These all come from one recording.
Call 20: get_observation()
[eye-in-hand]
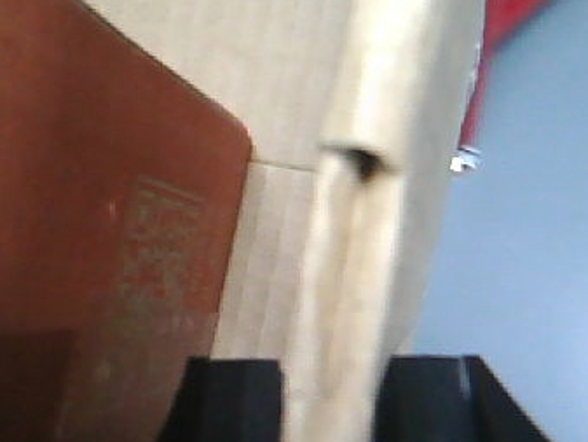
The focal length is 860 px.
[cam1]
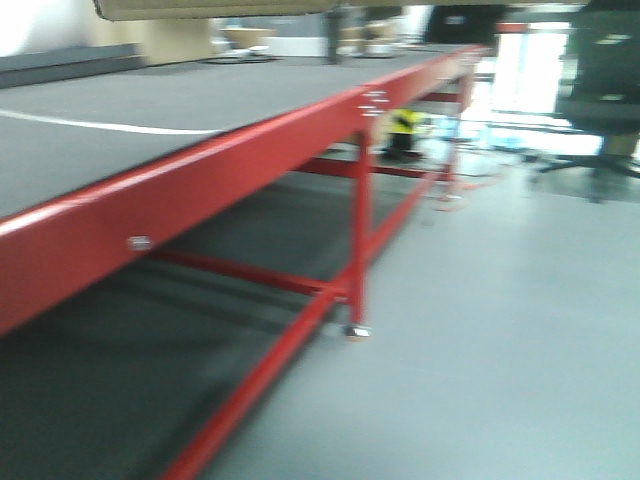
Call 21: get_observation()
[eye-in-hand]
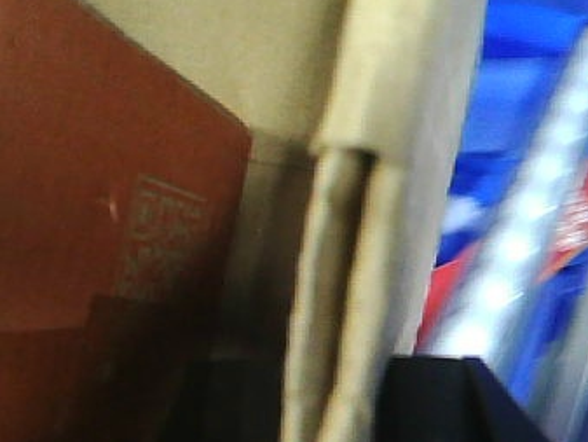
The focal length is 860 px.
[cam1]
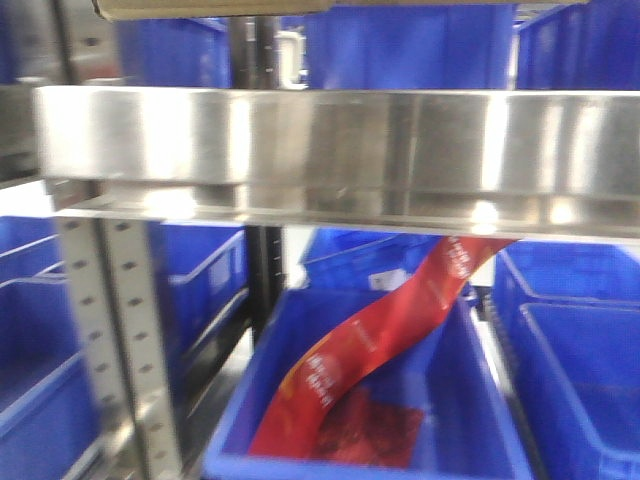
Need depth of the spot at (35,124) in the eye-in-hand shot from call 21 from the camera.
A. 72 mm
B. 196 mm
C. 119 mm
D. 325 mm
C
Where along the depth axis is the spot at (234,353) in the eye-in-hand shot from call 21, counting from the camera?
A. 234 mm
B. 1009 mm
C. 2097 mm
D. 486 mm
A
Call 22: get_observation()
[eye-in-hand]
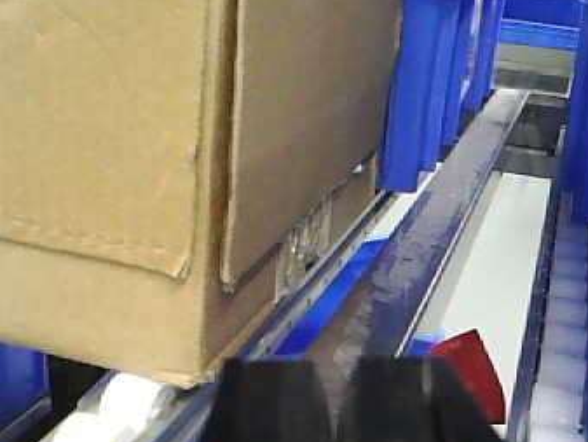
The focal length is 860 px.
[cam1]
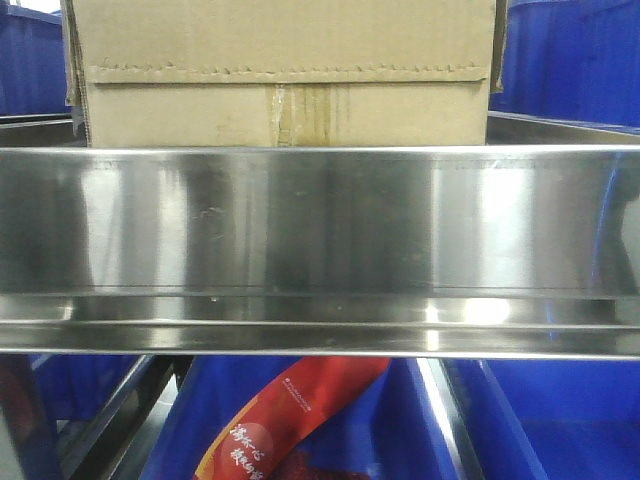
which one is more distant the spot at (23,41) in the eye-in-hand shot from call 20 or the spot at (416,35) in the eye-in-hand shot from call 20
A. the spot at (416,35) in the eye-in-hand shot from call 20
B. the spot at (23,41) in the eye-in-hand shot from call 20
B
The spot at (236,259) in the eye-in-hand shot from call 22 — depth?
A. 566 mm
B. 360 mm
B
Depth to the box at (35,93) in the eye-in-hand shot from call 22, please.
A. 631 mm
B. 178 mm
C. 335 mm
C
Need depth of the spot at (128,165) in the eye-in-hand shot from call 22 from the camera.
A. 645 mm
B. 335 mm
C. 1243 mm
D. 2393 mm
B
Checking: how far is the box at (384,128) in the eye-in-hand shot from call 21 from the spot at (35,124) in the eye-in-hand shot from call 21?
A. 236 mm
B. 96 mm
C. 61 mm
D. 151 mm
C
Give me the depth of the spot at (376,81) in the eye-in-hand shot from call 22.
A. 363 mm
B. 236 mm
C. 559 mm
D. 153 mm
C
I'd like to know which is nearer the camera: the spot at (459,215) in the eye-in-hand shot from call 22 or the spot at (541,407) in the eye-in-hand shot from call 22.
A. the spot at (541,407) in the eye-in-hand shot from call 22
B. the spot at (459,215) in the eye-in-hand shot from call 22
A
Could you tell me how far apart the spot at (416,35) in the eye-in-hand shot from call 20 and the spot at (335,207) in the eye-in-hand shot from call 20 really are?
22 mm
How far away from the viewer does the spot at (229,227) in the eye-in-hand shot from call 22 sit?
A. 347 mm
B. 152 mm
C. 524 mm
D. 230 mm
A
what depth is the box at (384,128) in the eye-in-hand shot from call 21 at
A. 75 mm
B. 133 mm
A
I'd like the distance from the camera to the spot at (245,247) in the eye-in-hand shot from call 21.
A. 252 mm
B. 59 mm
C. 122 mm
A
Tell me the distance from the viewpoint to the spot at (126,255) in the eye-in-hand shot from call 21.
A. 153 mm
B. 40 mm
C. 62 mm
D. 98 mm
A
